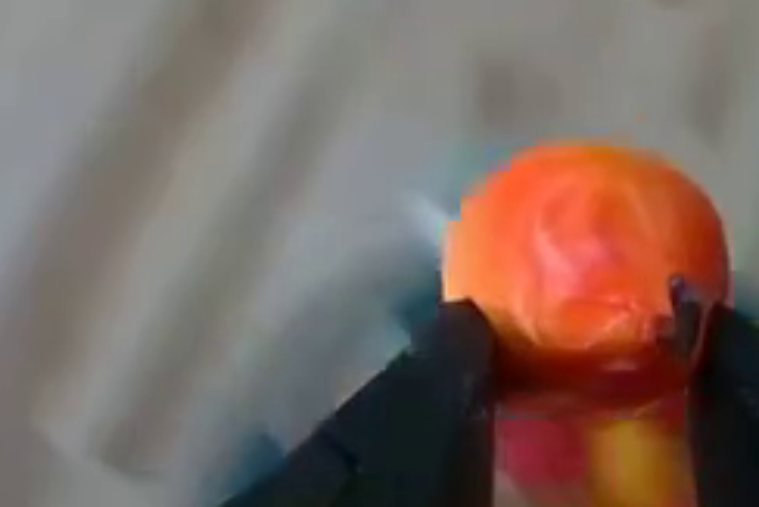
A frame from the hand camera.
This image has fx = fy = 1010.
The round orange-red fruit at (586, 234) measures 1.1 inches across.
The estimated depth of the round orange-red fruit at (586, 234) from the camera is 3.9 inches.
